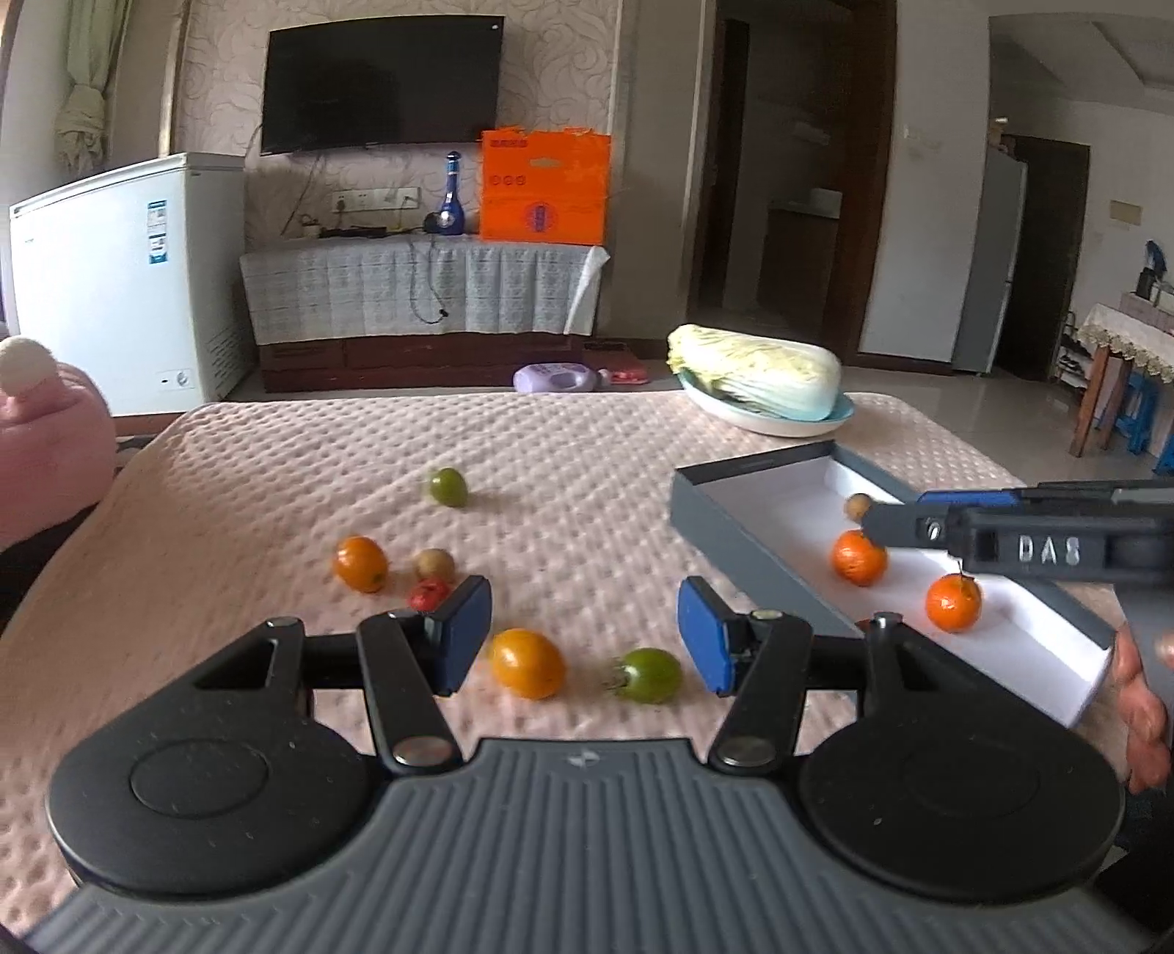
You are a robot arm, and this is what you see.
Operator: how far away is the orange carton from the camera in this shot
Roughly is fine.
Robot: 159 cm
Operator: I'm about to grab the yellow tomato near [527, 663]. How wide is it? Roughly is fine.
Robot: 4 cm
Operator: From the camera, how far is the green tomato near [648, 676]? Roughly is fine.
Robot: 24 cm
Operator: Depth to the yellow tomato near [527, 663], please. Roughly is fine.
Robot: 24 cm
